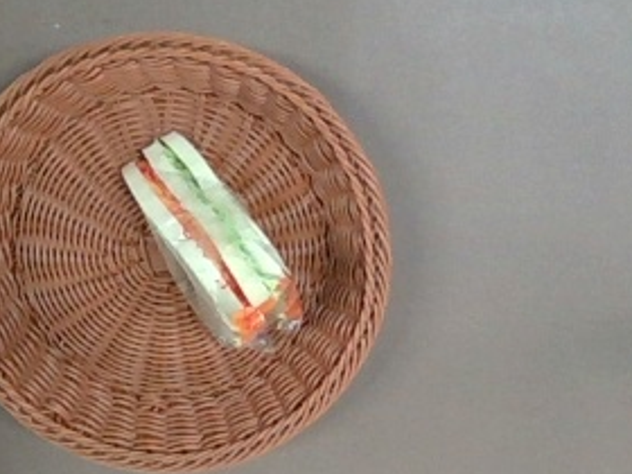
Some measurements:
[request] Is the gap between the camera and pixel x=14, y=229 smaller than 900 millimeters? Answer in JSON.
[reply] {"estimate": true}
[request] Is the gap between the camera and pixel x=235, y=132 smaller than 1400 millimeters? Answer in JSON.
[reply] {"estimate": true}
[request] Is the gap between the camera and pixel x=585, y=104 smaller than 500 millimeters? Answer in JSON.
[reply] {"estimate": false}
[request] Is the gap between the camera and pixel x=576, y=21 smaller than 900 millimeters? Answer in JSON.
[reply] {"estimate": true}
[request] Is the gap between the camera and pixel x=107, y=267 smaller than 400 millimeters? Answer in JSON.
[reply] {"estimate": false}
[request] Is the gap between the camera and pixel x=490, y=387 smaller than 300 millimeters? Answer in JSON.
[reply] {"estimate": false}
